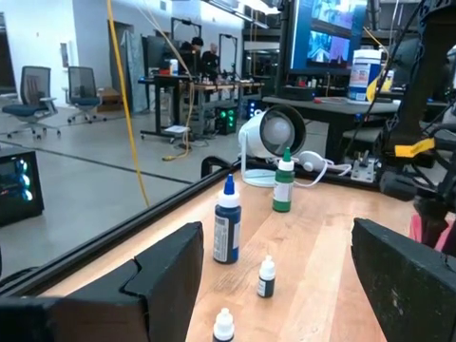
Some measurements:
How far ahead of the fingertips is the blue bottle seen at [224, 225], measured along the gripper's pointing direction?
242 mm.
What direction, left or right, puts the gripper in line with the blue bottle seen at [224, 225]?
Left.
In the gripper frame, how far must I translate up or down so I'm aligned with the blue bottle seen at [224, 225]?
Down: 136 mm.
